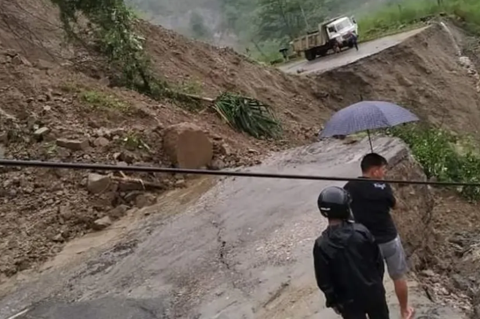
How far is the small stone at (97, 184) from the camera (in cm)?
873.4
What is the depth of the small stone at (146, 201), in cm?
891.4
